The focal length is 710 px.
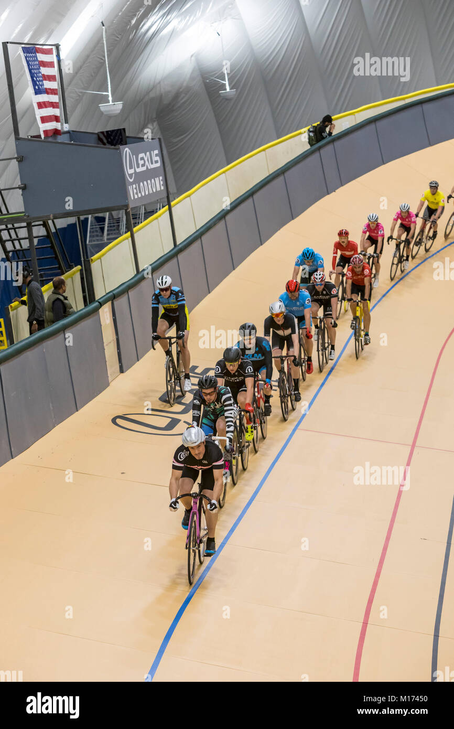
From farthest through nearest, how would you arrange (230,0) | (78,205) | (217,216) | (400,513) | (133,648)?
(230,0) > (217,216) > (78,205) > (400,513) > (133,648)

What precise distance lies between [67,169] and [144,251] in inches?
86.6

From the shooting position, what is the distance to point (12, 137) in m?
19.0

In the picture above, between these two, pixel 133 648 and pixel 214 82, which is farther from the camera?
pixel 214 82

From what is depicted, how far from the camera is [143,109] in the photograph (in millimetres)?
27562

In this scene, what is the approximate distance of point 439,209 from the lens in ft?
48.6

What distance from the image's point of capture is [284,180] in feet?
53.8

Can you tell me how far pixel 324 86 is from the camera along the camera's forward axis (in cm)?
2981

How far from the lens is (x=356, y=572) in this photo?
6426 millimetres

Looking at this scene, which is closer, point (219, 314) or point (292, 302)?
point (292, 302)

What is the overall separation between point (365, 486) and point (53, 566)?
3422 millimetres

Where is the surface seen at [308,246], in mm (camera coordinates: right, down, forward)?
(1769, -2566, 15461)

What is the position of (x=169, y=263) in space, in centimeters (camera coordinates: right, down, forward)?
(-102, -178, 1255)

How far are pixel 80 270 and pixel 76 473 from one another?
19.4 feet

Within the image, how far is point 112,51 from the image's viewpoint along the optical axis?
21953mm

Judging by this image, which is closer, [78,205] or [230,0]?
[78,205]

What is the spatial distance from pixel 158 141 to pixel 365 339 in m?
4.96

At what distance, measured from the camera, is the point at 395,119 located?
63.4ft

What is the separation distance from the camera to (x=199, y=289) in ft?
44.2

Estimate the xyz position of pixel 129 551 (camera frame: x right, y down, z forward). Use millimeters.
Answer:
(-925, 1768, 6738)

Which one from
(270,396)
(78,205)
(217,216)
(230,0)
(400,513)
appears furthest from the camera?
(230,0)

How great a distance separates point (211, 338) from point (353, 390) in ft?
9.79

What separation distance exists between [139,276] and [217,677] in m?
7.44
